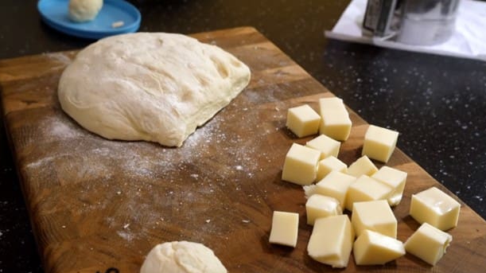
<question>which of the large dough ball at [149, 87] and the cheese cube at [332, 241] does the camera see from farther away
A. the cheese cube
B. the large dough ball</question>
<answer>B.</answer>
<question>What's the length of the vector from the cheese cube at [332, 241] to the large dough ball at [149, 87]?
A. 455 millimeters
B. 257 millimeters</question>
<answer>B.</answer>
